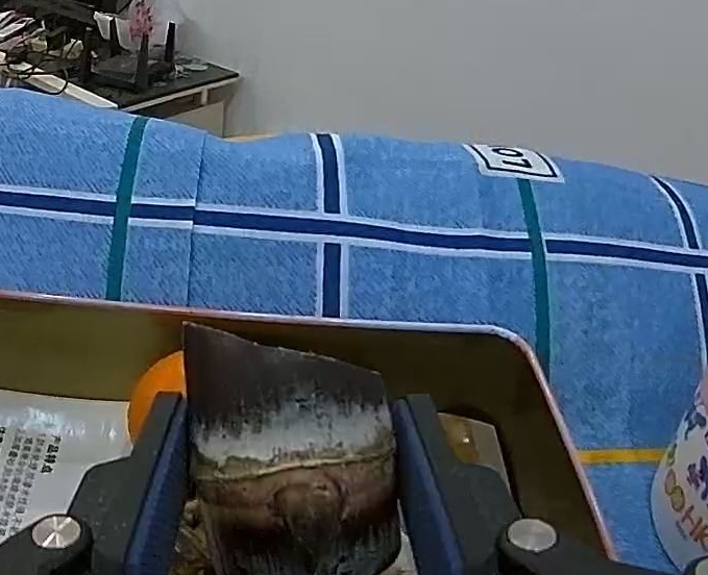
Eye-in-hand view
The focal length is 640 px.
Please verify whether the lens is less than 13 centimetres from pixel (607, 561). True or false?
True
In three-dimensional space, how far apart are pixel (607, 561) and pixel (69, 76)? A rough figure will do. Spell it out.
One hundred forty-seven centimetres
What distance is there between pixel (440, 291) and pixel (13, 98)? A rough figure will do. Spell it out.
Nineteen centimetres
What is the range offset of pixel (69, 76) behind pixel (621, 333)? A rough figure will do. Spell it out.
One hundred five centimetres
I'd like the distance from the camera to pixel (13, 98). A rough figure will do. Spell it out.
Twenty-three centimetres
how far away is pixel (3, 214) from pixel (621, 333)
A rough figure will do. Spell it out.
Twenty-four centimetres
